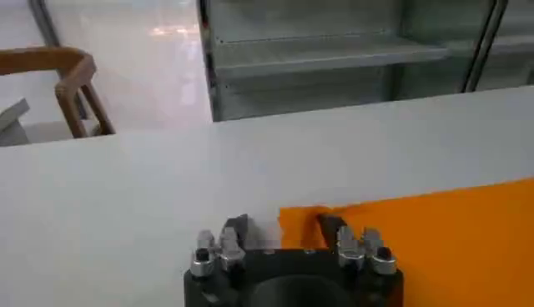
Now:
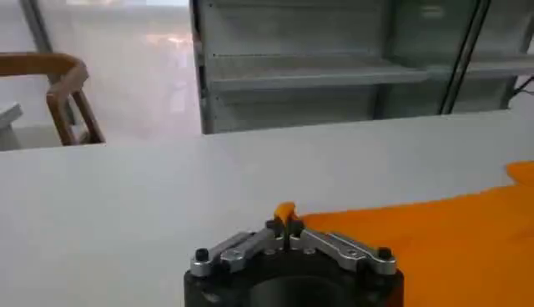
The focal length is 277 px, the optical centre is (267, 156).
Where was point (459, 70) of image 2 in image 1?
[483, 46]
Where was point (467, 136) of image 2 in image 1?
[501, 115]
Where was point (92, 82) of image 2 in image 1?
[100, 75]
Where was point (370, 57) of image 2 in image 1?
[384, 36]
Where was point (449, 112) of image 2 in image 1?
[473, 89]
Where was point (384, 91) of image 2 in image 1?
[400, 70]
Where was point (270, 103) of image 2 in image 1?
[281, 89]
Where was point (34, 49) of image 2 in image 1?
[43, 45]
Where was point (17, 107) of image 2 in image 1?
[24, 101]
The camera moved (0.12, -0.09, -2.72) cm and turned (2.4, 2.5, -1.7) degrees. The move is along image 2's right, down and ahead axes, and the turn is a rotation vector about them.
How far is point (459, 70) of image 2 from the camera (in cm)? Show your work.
Same point in image 1: (483, 46)
Lens distortion: small
With the camera's turn undone = (483, 46) rotated by (-2.4, -2.5, 1.7) degrees = (464, 68)
Shift in x = 464 - 459 = 5 px, too small to triangulate
Depth by eye: about 104.1 cm
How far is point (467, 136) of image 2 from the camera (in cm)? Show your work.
Same point in image 1: (501, 115)
Lens distortion: small
With the camera's turn undone = (501, 115) rotated by (-2.4, -2.5, 1.7) degrees = (481, 134)
Shift in x = 481 - 467 = 14 px
Pixels from centre = 481 - 267 = 214 px
Depth = (focal length * move right - pixels from centre * move ahead) / shift = (277 * 0.12 - 214 * (-2.72)) / 14 = (33.24 - (-582.08)) / 14 = 615.32 / 14 = 44.0 cm
